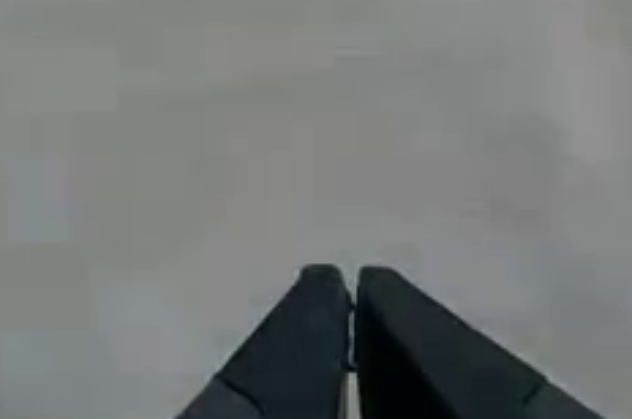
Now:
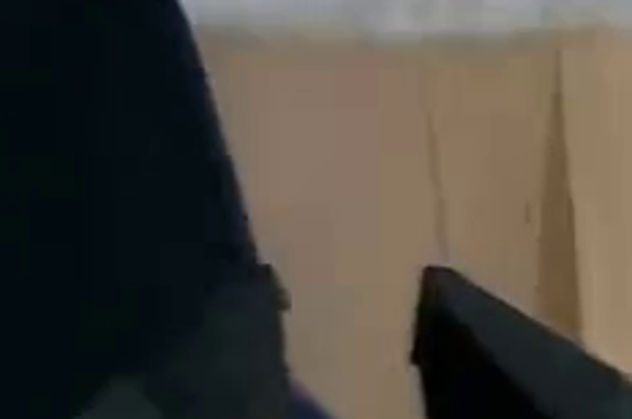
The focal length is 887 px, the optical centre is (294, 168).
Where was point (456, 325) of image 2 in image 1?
on the gripper
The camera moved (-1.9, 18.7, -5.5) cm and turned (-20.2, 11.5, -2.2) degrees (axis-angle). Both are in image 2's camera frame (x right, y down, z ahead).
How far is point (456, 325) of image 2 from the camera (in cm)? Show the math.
Match in image 1: it moves with the camera, so can't triangulate
Estimated depth ≈ 8.8 cm
